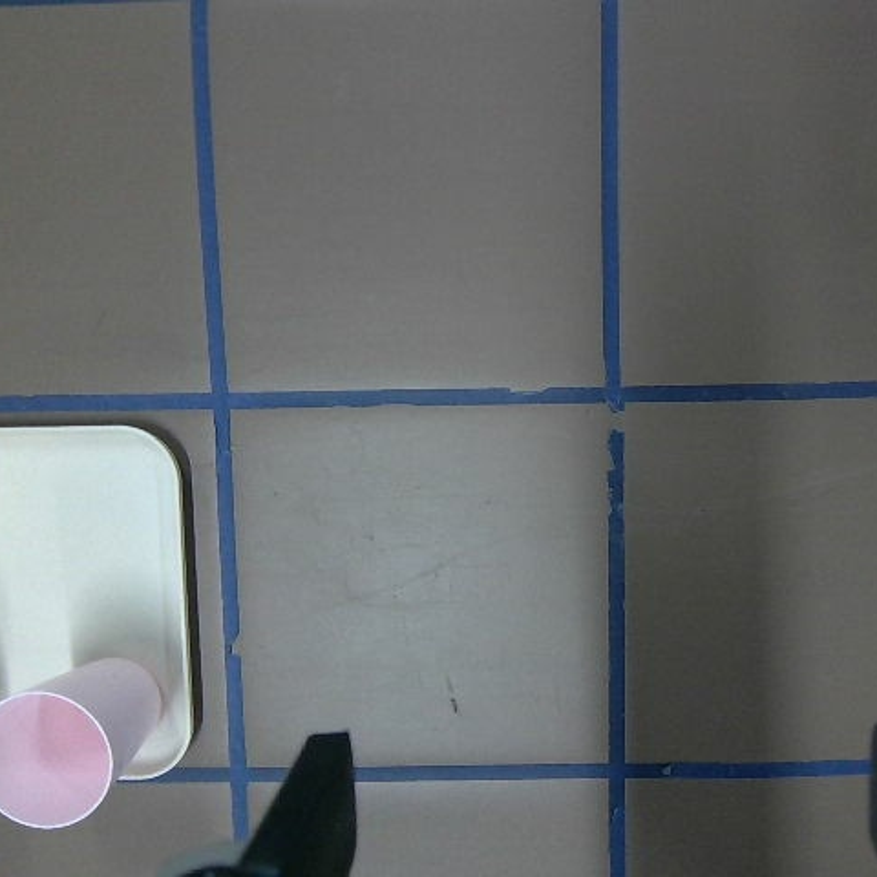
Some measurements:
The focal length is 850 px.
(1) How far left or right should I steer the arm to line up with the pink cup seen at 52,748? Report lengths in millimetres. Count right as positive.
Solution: -287
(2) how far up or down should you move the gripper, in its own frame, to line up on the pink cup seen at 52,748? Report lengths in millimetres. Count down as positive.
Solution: 147
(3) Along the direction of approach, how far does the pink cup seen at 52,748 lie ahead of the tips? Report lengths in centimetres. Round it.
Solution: 29
